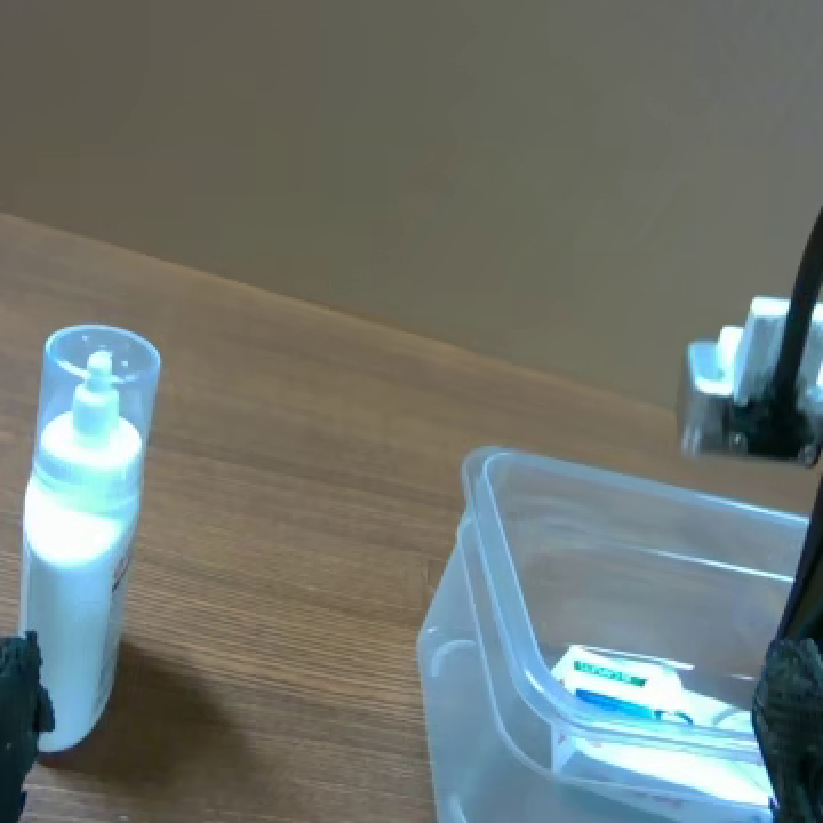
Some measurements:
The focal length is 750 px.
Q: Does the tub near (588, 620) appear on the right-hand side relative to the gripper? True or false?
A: true
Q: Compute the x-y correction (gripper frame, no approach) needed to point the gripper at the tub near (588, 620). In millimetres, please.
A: right by 88 mm, then down by 173 mm
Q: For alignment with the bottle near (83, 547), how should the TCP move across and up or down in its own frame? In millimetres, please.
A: left by 85 mm, then down by 47 mm
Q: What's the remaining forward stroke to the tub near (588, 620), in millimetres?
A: 205 mm
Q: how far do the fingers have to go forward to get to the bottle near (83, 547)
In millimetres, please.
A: 90 mm
